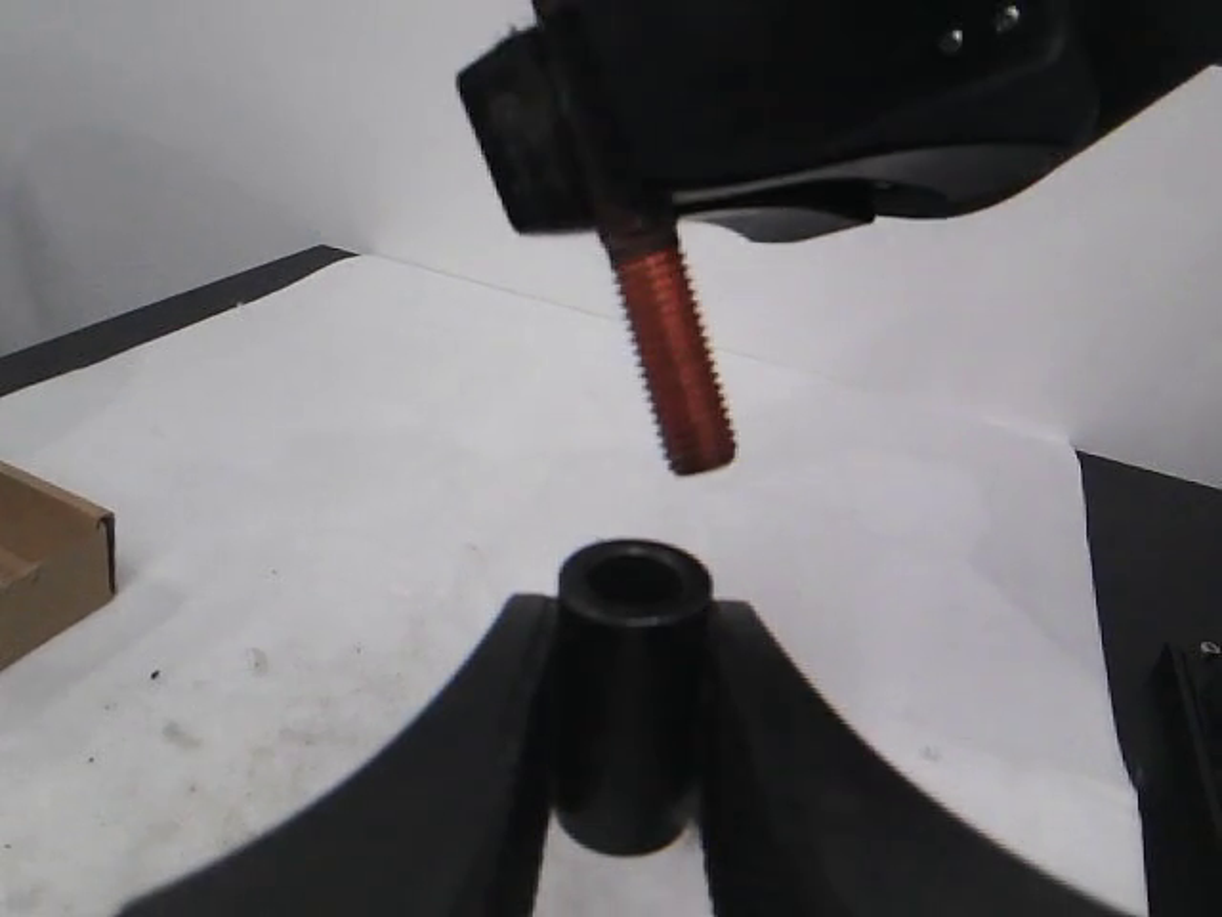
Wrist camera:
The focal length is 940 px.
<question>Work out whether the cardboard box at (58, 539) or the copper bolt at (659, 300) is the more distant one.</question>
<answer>cardboard box</answer>
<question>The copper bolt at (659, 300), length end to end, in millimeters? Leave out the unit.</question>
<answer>25</answer>
